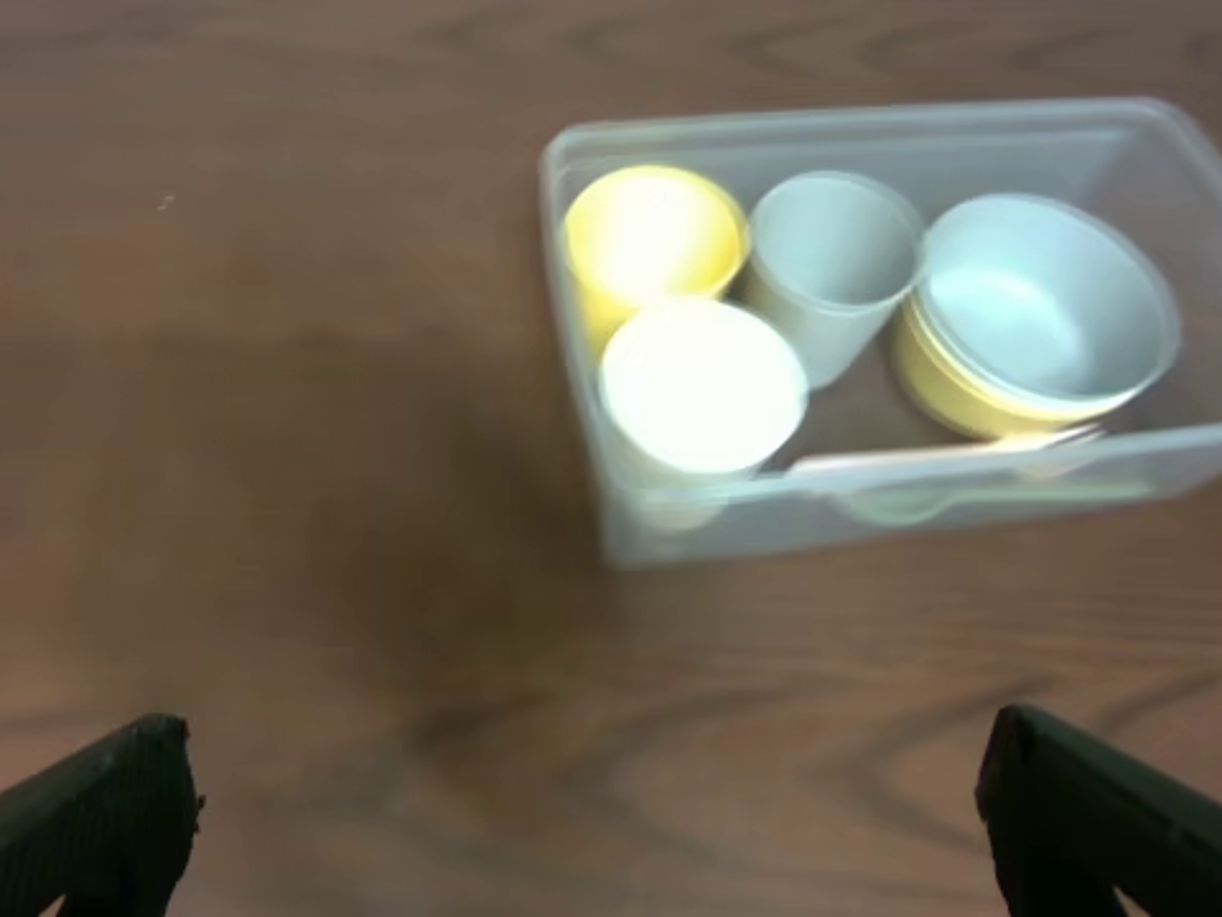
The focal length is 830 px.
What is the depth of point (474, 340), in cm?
42.9
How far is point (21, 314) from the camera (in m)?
0.420
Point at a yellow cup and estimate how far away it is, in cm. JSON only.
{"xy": [653, 220], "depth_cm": 38.3}
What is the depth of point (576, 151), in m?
0.366
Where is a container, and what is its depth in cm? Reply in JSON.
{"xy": [874, 475], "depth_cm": 29.6}
